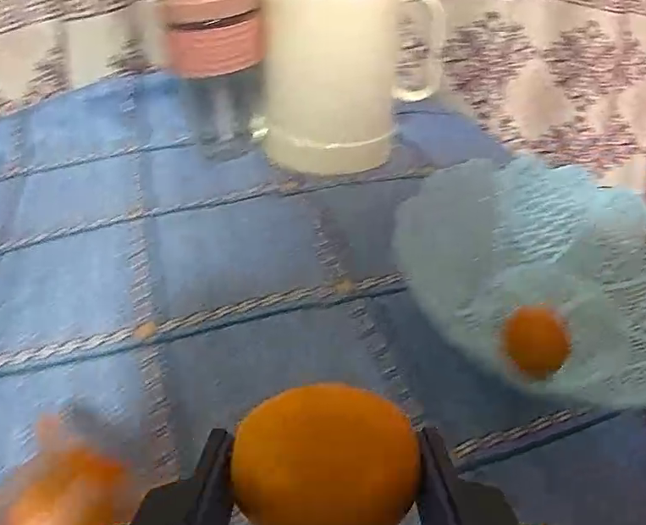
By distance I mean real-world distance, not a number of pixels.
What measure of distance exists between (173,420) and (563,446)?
199 millimetres

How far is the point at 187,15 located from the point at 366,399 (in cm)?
35.9

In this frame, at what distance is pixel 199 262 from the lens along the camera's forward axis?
0.340 meters

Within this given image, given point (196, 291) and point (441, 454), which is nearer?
point (441, 454)

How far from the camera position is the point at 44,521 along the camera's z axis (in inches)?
6.09

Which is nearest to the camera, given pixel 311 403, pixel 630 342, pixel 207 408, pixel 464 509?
pixel 464 509

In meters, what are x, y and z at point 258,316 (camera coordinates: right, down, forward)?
(-0.038, 0.031, 0.303)

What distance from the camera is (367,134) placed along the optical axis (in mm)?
441

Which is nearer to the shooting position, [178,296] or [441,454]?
[441,454]

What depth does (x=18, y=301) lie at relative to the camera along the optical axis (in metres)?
0.306

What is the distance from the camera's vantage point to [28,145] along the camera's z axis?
1.543ft

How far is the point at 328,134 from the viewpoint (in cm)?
43.4

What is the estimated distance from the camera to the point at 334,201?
402 mm

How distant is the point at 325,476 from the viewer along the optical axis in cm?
9.4

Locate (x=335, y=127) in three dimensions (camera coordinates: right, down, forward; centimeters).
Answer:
(1.1, -11.4, 43.0)

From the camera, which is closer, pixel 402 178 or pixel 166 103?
pixel 402 178

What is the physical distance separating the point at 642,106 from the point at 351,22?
2.316 ft

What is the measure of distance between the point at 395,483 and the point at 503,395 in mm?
185

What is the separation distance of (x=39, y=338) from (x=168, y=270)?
9.6 cm

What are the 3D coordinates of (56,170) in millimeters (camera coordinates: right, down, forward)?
(-255, -92, 449)

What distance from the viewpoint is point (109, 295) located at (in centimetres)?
31.4

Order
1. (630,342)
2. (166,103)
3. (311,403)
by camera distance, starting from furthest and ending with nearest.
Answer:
(166,103) > (630,342) > (311,403)

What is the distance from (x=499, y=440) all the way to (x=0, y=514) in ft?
0.750
